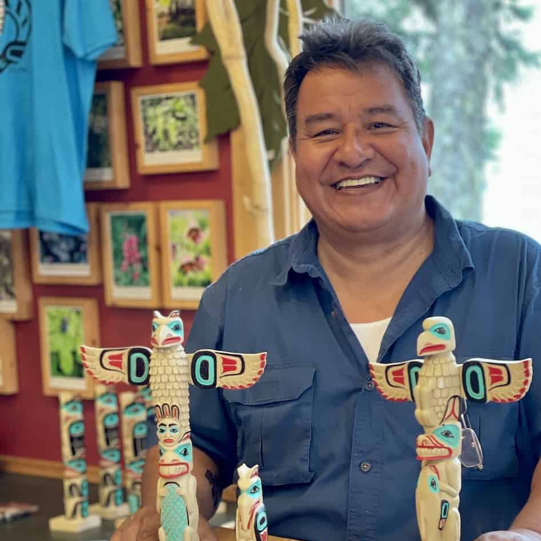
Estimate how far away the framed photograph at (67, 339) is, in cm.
323.0
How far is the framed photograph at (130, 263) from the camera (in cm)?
304.7
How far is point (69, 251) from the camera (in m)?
3.184
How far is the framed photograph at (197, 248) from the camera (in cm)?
291.8
